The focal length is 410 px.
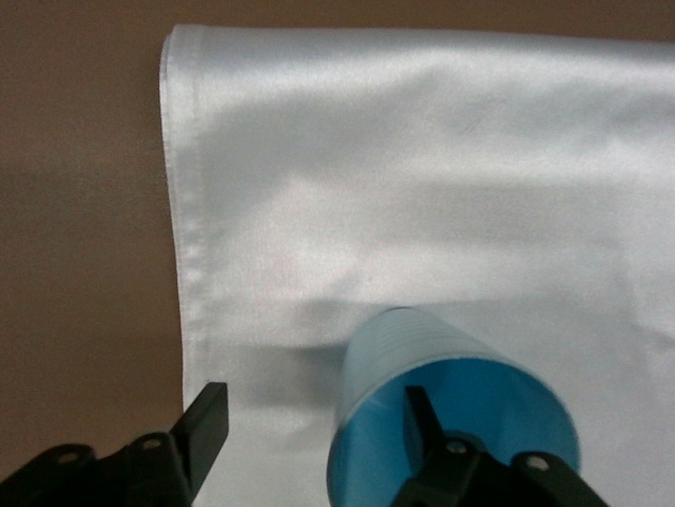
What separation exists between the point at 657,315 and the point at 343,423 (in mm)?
179

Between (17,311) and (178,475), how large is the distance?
0.156 meters

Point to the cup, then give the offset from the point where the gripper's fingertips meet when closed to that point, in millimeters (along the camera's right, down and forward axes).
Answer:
[444, 400], offset (59, 5, 27)

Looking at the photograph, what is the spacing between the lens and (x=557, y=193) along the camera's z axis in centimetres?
19.2

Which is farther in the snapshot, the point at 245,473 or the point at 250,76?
the point at 245,473

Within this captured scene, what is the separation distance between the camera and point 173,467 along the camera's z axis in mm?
97

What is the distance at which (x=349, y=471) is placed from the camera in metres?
0.138

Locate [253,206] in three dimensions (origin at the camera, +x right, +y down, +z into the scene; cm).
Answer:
(-3.8, -2.3, 18.0)

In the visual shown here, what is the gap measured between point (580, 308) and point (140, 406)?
0.224 metres

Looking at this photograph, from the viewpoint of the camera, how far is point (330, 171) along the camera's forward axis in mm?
180

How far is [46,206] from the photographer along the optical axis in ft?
0.610

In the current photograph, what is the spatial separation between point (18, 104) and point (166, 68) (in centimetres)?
8.1

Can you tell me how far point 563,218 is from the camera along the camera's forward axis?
0.194 metres

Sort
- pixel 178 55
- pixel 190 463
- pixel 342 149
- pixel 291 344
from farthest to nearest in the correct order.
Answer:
pixel 291 344 > pixel 342 149 > pixel 178 55 > pixel 190 463

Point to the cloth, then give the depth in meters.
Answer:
[422,158], 0.183 meters

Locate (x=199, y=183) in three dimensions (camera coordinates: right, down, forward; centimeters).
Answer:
(-5.9, -3.1, 17.1)

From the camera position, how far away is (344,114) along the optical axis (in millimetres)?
171

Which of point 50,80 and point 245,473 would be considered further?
point 245,473

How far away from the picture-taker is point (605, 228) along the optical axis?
196 mm
